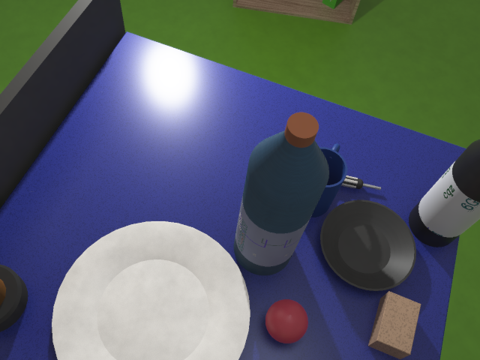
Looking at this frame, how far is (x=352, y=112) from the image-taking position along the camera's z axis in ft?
2.84

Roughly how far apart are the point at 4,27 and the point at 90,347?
72.90 inches

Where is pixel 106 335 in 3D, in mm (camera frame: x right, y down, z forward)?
(-176, 206, 642)

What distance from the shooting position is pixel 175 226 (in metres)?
0.71

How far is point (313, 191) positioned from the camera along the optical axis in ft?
1.65

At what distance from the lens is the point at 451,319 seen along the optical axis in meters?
1.59

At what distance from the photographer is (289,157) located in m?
0.47

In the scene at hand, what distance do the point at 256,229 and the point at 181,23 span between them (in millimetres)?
1761

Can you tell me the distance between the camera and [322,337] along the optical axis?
66.7 cm

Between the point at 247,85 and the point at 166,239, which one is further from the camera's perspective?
the point at 247,85

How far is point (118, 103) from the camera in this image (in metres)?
0.83

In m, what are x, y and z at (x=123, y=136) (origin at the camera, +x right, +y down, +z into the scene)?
(-0.193, -0.071, 0.801)

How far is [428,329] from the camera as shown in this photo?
26.93 inches

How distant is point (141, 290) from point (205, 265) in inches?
3.76

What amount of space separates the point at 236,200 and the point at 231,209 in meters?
0.02

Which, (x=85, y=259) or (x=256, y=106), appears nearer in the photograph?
(x=85, y=259)
